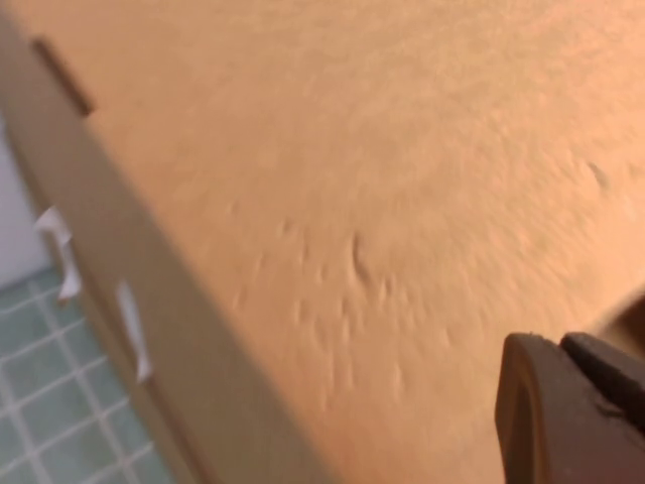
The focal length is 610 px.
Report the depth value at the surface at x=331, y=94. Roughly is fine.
About 21 cm

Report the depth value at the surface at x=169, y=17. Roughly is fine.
About 23 cm

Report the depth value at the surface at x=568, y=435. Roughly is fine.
About 7 cm

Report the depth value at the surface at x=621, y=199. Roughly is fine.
About 19 cm

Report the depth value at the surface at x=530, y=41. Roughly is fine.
About 24 cm

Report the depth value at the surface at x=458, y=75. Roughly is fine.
About 22 cm

